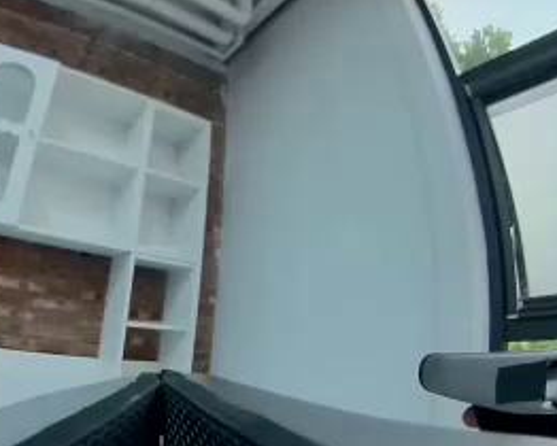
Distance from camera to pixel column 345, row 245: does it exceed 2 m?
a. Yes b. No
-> b.
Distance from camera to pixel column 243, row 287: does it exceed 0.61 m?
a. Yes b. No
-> a.
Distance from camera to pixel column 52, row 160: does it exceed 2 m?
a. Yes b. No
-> b.
